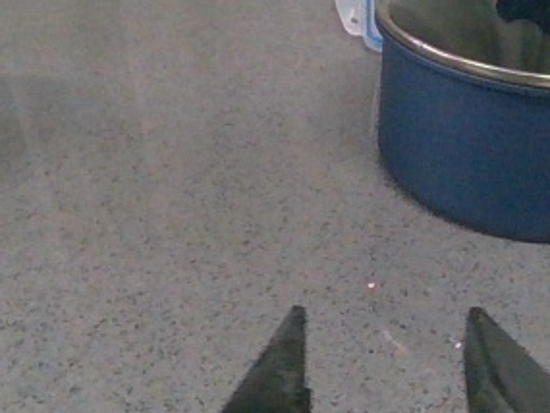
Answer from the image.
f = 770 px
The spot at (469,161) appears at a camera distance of 14.0 in.
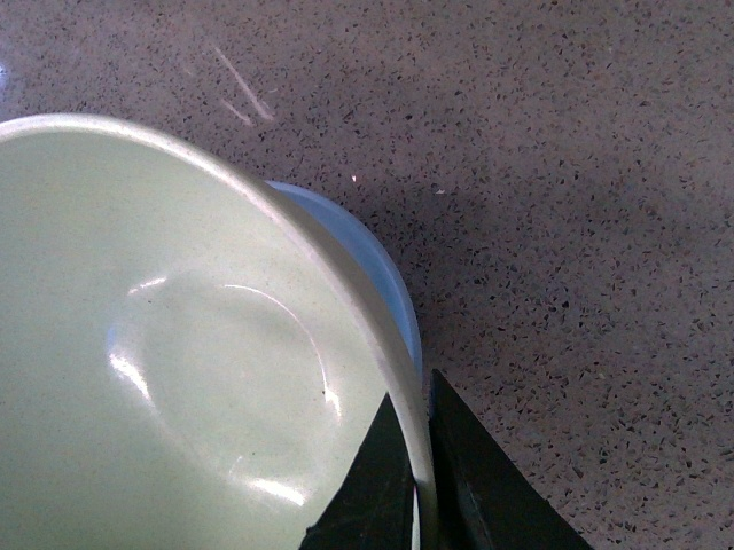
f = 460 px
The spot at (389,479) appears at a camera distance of 2.7 in.
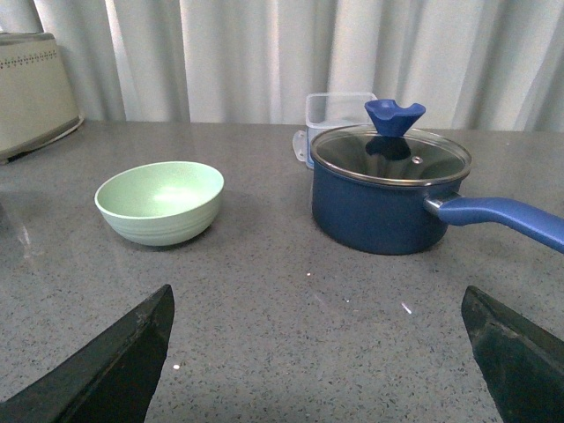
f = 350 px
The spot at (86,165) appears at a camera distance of 23.2 in.
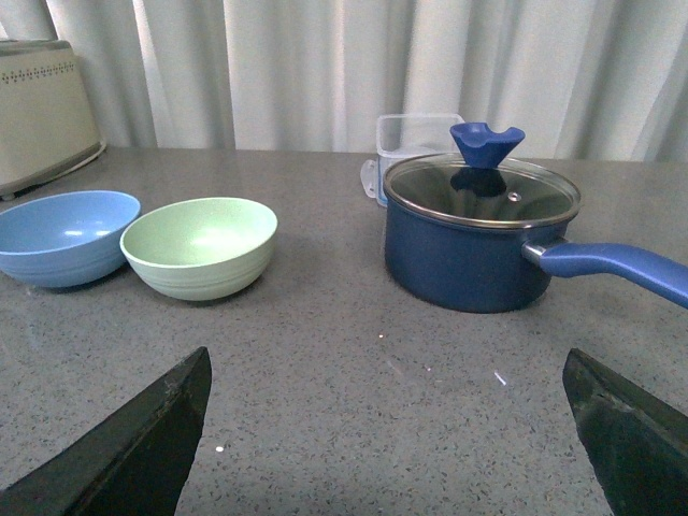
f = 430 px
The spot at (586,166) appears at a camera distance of 28.5 in.
